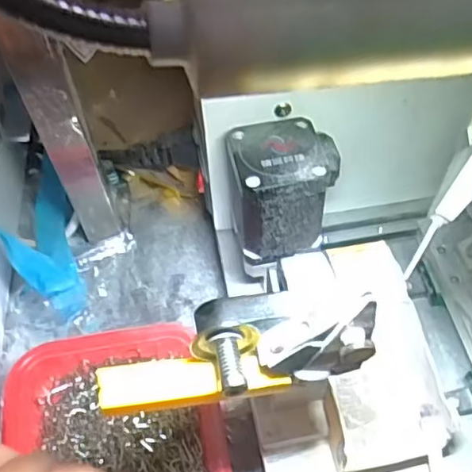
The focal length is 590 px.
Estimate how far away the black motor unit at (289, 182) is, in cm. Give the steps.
Opposite edges: (281, 119), (281, 257)
Actual size ≈ 7.0 cm
Apparent size = 257 - 119 = 138 px
Depth = focal length · actual size / apparent size = 590 · 7.0 / 138 = 29.9 cm
